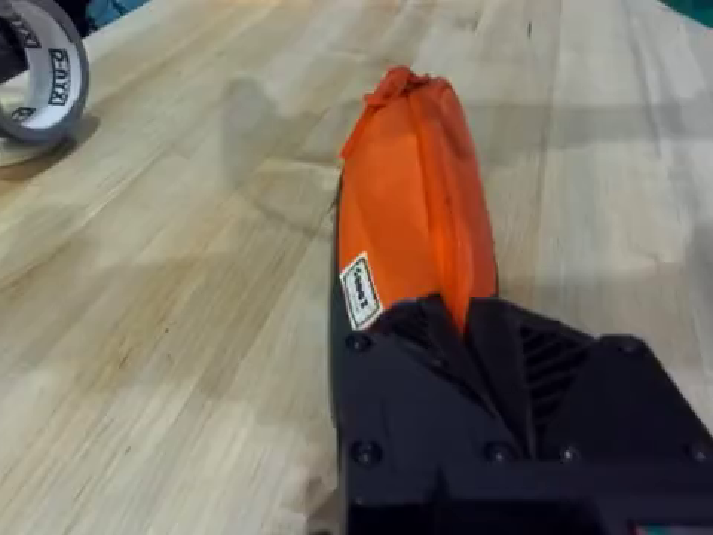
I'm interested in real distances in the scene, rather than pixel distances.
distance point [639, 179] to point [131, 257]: 37.1 centimeters
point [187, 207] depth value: 35.3 centimeters
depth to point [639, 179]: 42.5 centimeters
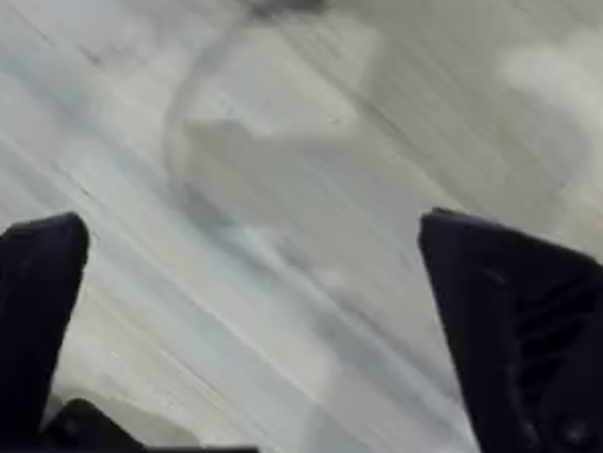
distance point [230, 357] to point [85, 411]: 9.7 centimeters
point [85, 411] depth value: 44.8 centimeters
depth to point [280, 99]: 38.7 centimeters
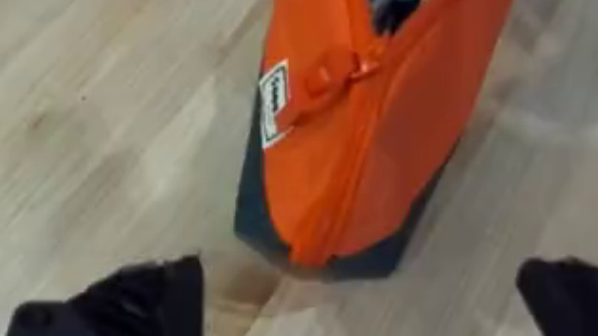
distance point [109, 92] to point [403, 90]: 16.1 centimeters
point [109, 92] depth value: 35.2 centimeters
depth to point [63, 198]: 31.6 centimeters
